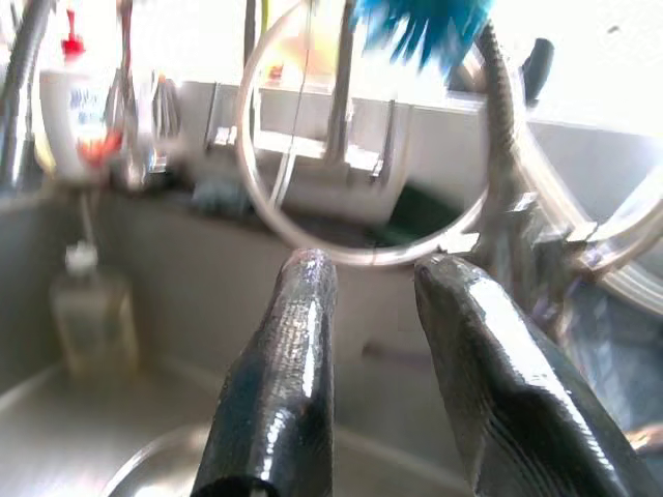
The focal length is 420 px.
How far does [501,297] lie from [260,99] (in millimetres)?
397

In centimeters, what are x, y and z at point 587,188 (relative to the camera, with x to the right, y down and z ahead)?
(21.2, -4.4, 33.8)

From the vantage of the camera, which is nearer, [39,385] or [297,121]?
[297,121]

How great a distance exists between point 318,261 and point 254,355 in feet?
0.10

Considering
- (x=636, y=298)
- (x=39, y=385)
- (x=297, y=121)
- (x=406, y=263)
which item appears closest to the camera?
(x=636, y=298)

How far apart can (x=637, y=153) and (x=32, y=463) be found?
23.99 inches

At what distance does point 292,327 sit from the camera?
65mm

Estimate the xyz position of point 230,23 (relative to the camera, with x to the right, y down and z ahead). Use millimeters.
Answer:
(-114, -248, 466)

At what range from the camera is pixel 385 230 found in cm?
39.7

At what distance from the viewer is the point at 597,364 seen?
0.808 feet

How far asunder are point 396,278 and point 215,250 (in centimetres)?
19.8

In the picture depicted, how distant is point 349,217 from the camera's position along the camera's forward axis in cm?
42.1

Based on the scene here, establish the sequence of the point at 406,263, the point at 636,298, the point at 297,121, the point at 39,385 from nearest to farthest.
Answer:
1. the point at 636,298
2. the point at 406,263
3. the point at 297,121
4. the point at 39,385

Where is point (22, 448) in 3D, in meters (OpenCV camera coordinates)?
(-0.314, 0.210, 0.417)

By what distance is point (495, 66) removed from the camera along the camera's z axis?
0.18m

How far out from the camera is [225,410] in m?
0.06

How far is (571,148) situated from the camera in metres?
0.34

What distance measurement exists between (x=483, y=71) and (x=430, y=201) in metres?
0.20

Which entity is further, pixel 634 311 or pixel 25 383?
pixel 25 383

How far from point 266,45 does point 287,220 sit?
0.16 meters

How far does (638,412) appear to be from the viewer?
212mm

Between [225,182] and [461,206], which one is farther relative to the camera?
[225,182]

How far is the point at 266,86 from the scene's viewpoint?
415 mm
